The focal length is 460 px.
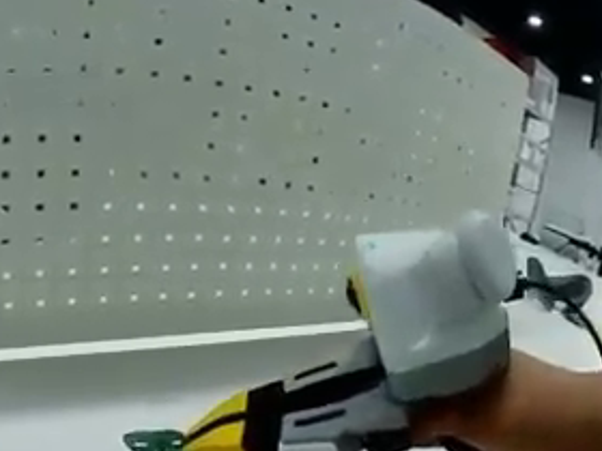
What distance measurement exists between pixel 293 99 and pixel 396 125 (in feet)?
0.414

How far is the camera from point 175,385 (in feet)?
1.064

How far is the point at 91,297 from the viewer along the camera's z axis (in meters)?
0.328

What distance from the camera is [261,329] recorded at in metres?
0.433

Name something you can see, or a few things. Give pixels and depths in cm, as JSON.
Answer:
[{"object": "green hook", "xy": [153, 445], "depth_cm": 23.4}, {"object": "white pegboard", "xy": [183, 140], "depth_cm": 33.9}]

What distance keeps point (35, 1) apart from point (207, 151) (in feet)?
0.580

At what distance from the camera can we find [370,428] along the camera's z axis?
19.3cm

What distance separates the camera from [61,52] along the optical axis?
0.270 meters

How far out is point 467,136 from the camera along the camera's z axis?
52.7 cm

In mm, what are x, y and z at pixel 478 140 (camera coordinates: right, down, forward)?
(225, -116, 540)

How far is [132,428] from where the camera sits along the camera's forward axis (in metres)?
0.263

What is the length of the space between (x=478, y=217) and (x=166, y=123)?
9.32 inches

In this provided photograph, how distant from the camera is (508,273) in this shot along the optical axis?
181 mm

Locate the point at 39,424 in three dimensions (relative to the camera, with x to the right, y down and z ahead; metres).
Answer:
(-0.168, 0.125, 0.238)

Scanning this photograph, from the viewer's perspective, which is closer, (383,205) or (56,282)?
(56,282)

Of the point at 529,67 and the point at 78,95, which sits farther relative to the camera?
the point at 529,67

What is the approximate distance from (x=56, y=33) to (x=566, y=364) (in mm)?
719

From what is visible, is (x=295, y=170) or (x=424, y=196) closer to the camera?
(x=295, y=170)
